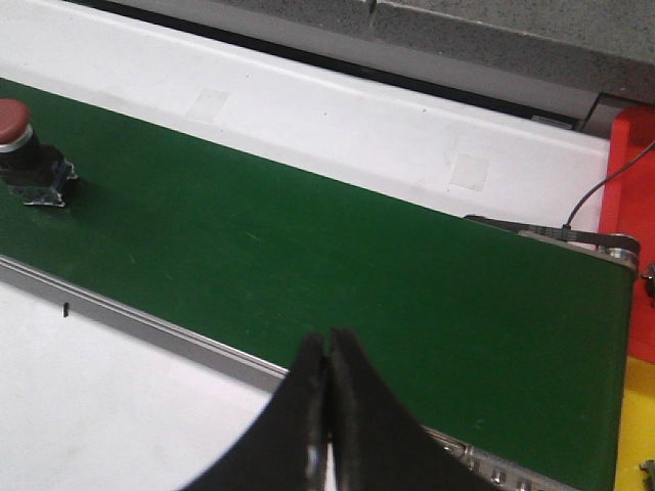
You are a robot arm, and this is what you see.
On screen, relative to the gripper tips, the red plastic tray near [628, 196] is higher.
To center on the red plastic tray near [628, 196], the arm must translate right.
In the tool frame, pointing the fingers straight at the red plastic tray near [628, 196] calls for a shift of 26.3 cm right and 5.6 cm down.
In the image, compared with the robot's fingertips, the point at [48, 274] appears higher.
